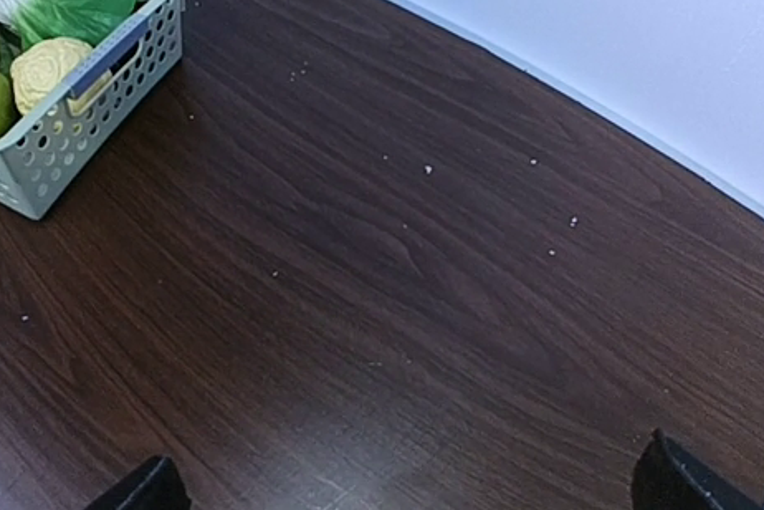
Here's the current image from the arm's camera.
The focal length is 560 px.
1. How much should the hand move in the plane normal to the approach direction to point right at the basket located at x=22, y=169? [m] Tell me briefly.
Shift 0.231m left and 0.020m down.
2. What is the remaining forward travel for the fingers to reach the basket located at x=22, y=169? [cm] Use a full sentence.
The basket located at x=22, y=169 lies ahead of the gripper tips, along the gripper axis, by 20.0cm.
